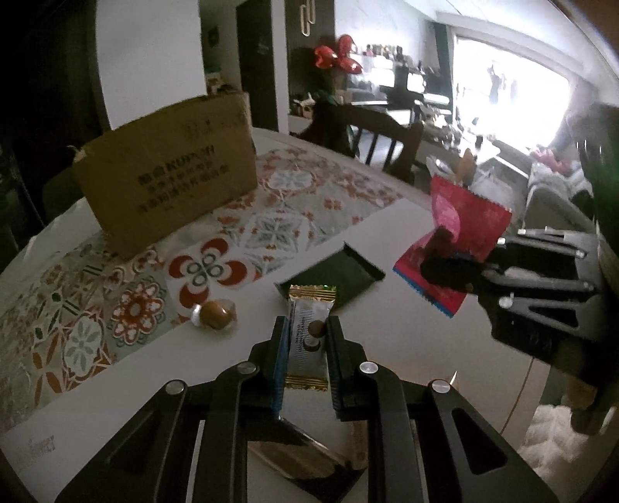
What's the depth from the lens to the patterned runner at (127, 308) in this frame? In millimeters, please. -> 198
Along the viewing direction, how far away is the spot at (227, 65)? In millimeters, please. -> 2551
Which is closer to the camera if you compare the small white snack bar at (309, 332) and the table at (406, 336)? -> small white snack bar
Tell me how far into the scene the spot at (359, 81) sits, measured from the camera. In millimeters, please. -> 2315
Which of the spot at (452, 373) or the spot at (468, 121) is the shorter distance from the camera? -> spot at (452, 373)
